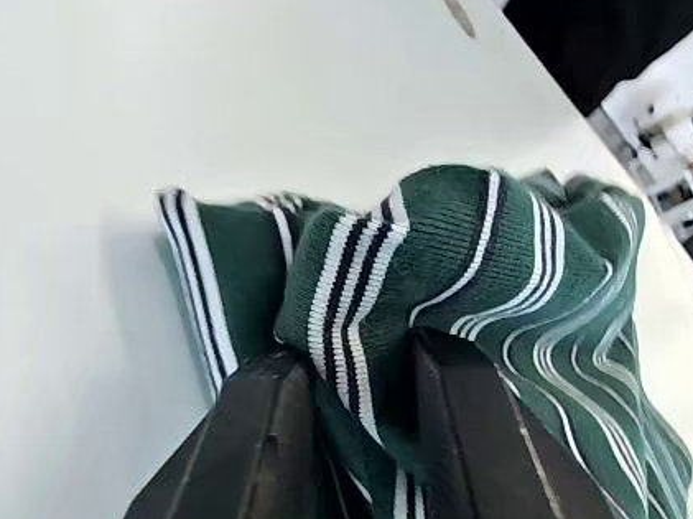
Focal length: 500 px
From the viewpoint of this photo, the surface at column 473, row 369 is 8 cm away.
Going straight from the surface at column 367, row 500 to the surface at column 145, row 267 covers 7 cm.
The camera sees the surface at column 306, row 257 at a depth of 9 cm.
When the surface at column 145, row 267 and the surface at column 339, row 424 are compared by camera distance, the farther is the surface at column 145, row 267.
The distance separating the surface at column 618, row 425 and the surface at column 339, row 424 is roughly 11 cm.
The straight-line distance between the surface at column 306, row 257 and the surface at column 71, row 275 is 5 cm.
